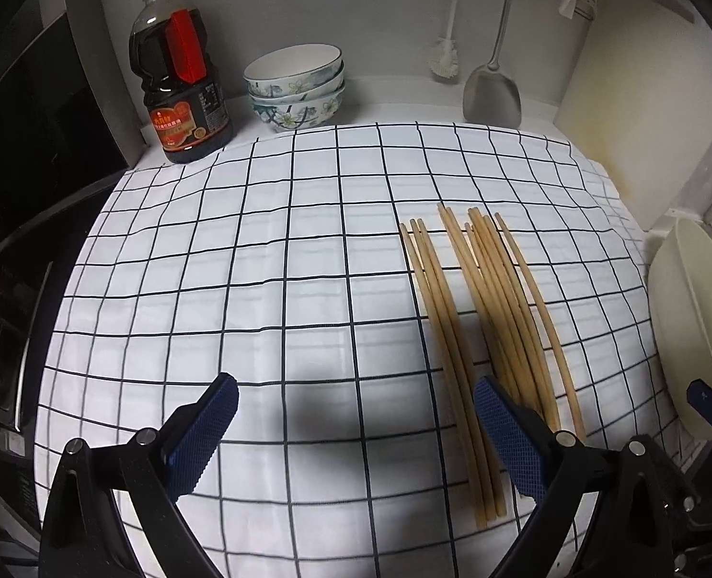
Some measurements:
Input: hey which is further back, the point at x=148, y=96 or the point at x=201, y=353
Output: The point at x=148, y=96
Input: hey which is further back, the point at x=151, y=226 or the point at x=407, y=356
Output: The point at x=151, y=226
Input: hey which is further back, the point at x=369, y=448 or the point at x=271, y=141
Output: The point at x=271, y=141
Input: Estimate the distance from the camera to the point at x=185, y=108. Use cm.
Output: 24.6 cm
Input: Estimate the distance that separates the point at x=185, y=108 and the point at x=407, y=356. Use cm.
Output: 34.1 cm
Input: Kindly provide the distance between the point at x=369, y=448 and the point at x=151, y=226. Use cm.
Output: 28.9 cm
